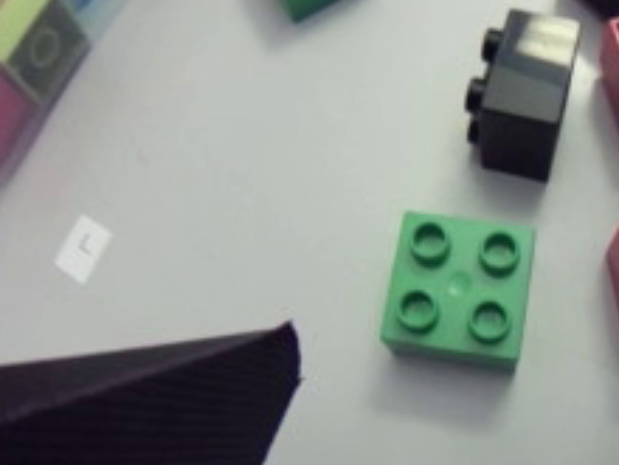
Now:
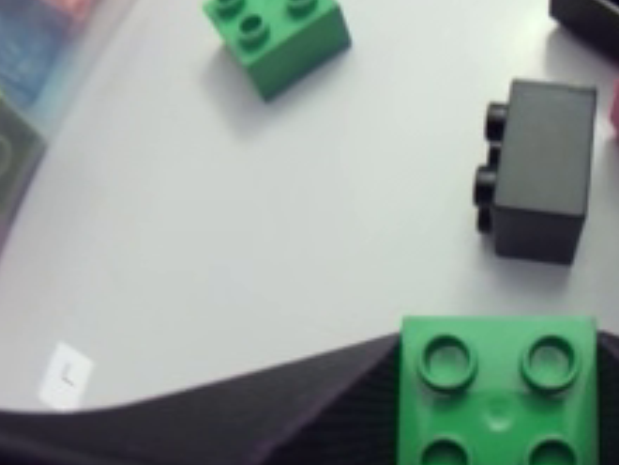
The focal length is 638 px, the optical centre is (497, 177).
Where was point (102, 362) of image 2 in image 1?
[120, 234]
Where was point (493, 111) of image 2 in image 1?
[490, 36]
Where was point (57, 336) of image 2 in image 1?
[80, 211]
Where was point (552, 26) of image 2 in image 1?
out of view
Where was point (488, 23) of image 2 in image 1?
out of view
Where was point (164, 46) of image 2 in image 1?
out of view
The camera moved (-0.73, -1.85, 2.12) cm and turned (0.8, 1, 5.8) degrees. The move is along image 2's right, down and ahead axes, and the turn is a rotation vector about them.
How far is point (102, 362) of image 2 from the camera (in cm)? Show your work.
Same point in image 1: (120, 234)
Lens distortion: too large to triangulate
Depth ~ 14.2 cm
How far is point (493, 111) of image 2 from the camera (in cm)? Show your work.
Same point in image 1: (490, 36)
Lens distortion: small
Corrected for the turn = (490, 36) rotated by (-0.8, -1, -5.8) degrees = (465, 47)
Disparity in y = 47 - 111 = -64 px
Pixels from centre = 47 - 177 = -130 px
Depth = (focal length * move down - pixels from centre * move ahead) / disparity = (638 * (-1.85) - (-130) * 2.12) / (-64) = (-1180.3 - (-275.6)) / (-64) = -904.7 / (-64) = 14.1 cm
